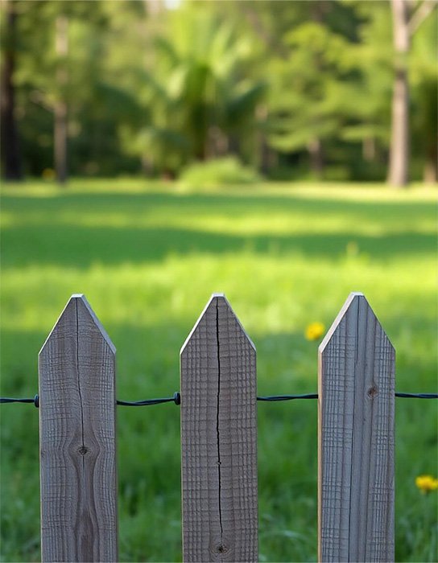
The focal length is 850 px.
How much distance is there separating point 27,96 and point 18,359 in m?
27.6

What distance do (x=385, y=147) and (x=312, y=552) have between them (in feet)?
125

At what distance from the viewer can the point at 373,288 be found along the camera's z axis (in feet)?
21.5

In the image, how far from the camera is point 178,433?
11.5ft

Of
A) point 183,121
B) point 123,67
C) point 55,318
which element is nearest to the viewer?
point 55,318

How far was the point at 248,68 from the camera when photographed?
123ft

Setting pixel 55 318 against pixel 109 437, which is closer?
pixel 109 437

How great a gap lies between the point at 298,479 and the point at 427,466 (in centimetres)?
50

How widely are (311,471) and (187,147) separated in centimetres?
2778

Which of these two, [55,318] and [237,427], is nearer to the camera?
[237,427]

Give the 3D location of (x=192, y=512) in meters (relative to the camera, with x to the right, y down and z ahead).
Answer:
(-0.05, 0.46, 1.68)

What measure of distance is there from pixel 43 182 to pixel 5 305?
68.2 feet

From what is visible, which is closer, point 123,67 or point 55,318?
point 55,318

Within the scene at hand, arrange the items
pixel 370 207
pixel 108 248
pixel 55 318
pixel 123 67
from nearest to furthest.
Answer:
pixel 55 318, pixel 108 248, pixel 370 207, pixel 123 67

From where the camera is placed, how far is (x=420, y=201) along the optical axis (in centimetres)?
1700

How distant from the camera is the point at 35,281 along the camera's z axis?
22.4 ft

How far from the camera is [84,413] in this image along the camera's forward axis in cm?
167

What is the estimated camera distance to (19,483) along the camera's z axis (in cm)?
298

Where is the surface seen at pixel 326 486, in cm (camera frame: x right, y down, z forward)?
(21, 41, 168)

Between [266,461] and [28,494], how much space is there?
2.86ft

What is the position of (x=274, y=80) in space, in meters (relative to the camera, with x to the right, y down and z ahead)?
(2.21, -8.08, 33.94)

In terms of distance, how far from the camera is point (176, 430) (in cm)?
352

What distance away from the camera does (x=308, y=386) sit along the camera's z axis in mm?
4078
